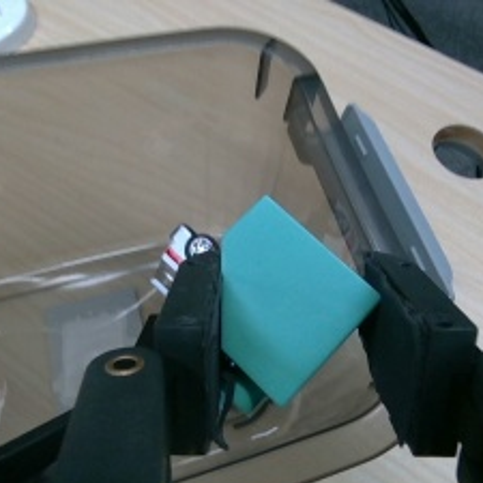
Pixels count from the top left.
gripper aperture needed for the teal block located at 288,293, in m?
0.029m
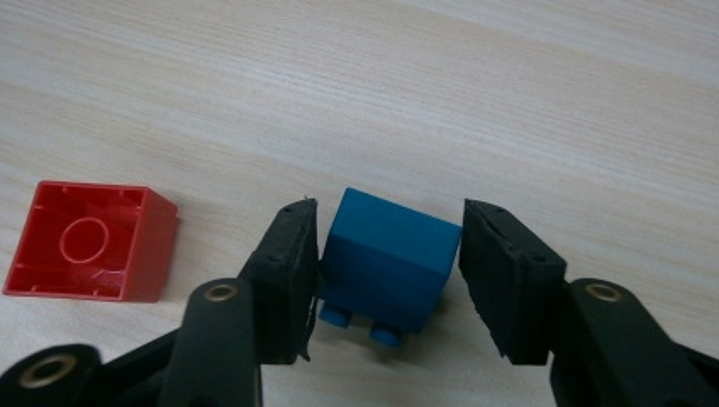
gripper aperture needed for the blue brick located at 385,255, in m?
0.030m
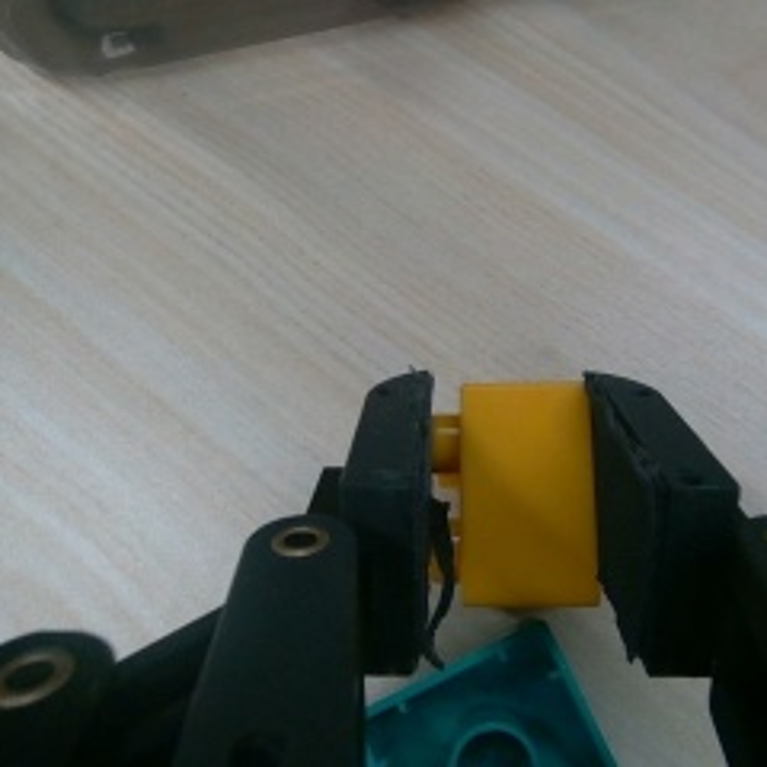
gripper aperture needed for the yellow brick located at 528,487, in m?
0.017m
